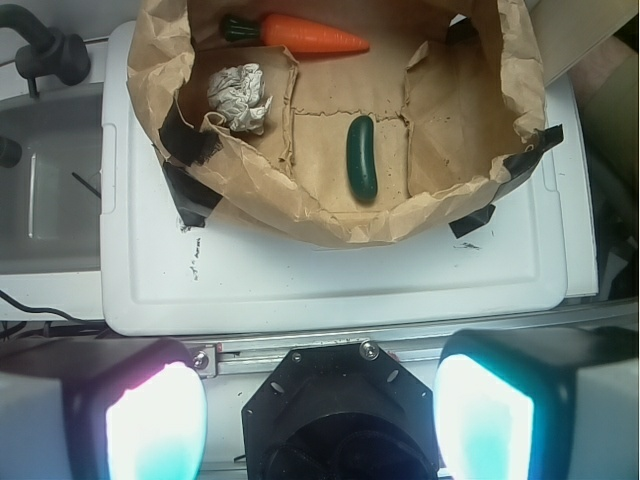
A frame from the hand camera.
(1) For this image, determine the depth of the pickle located at (360, 157).
Solution: 0.269 meters
(2) From the camera, how far is the point at (108, 272)?
Solution: 0.284 meters
(3) Quick one: depth of the point at (375, 38)?
Solution: 0.296 meters
(4) Which of the point at (537, 311) and the point at (417, 219) is at the greater distance from the camera?
Solution: the point at (537, 311)
(5) Which is farther away in this picture, the point at (168, 124) or the point at (240, 252)?
Solution: the point at (240, 252)
(6) From this vantage point, how far off is the point at (177, 67)?
Solution: 0.184 meters
